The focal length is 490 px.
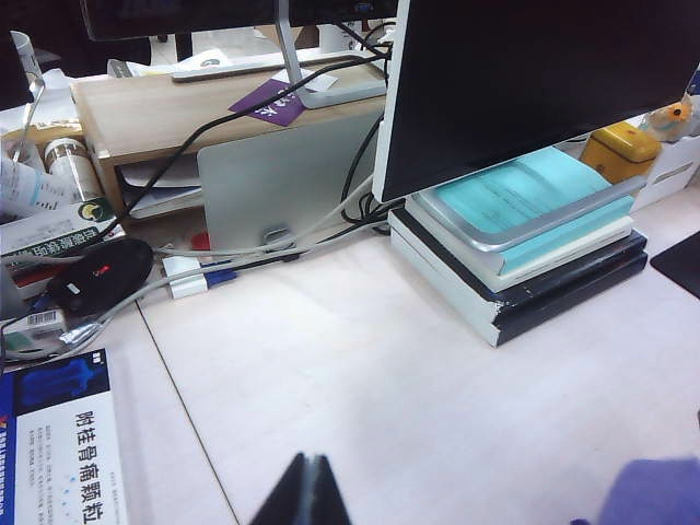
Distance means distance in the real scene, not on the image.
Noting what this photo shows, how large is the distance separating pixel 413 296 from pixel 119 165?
1.226 ft

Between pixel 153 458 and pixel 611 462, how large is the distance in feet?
1.398

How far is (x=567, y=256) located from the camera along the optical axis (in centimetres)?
61.1

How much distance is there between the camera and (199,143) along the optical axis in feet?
1.905

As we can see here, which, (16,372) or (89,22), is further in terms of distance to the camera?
(89,22)

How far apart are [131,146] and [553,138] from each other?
473 millimetres

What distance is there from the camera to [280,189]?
60.8cm

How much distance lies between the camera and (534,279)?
589mm

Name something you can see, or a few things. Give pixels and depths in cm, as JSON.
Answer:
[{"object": "purple rag", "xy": [651, 493], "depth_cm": 45.9}]

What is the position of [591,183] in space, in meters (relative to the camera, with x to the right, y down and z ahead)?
(0.309, -0.108, 0.665)

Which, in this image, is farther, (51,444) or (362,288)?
(362,288)

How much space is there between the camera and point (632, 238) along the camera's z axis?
668 millimetres

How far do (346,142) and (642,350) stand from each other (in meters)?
0.433

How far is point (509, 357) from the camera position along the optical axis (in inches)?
22.17

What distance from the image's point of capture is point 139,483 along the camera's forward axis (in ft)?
1.389

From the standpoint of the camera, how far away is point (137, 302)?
570 millimetres

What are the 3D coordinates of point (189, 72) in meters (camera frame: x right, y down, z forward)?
(-0.240, -0.270, 0.705)

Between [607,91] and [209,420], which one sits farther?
[607,91]
